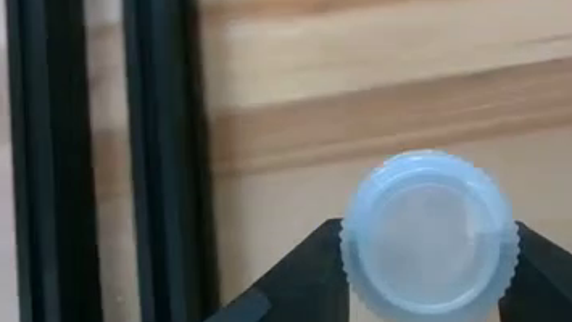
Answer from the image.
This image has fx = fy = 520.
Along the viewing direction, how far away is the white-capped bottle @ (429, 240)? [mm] 81 mm.
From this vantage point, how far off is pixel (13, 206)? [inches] 8.5 in.
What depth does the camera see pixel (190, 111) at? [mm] 196 mm.
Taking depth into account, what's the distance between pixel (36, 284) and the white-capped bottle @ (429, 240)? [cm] 17.5 cm.
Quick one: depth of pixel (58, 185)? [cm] 20.9 cm.
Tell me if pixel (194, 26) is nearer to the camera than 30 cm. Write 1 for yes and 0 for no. 1
